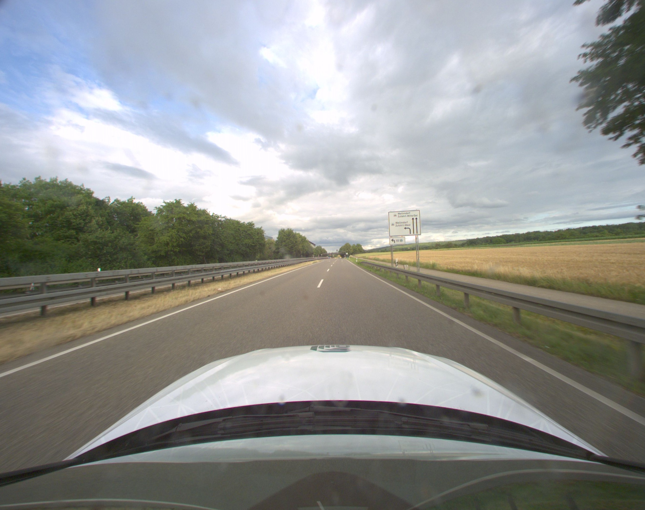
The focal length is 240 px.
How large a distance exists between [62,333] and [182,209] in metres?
29.6

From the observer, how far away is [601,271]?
14.4m

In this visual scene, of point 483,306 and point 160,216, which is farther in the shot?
point 160,216

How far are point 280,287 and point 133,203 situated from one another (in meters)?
48.8

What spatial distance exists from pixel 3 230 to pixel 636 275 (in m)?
36.1

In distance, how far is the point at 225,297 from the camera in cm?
896

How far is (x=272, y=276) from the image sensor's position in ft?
57.3

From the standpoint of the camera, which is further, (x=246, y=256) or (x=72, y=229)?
(x=246, y=256)

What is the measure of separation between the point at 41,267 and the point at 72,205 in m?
18.1

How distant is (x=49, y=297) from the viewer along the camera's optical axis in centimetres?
655

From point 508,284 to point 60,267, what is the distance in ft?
108

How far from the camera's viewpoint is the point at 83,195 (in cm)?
3358

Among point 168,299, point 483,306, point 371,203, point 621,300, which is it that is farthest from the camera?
point 371,203

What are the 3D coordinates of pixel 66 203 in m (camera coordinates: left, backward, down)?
(32.95, -30.54, -6.20)

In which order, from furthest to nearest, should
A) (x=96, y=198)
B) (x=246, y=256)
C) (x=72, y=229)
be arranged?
(x=246, y=256) → (x=96, y=198) → (x=72, y=229)

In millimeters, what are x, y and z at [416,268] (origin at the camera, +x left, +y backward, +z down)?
(-13160, -35301, 2096)

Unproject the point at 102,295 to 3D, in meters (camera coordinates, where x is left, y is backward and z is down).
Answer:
(7.38, -7.92, 1.35)

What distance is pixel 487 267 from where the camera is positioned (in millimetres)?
20826

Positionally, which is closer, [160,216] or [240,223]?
[160,216]

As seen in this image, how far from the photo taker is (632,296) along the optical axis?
1038 cm

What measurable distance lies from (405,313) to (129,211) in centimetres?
5053

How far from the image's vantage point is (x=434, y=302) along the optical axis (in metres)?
7.42

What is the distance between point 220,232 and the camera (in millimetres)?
37387
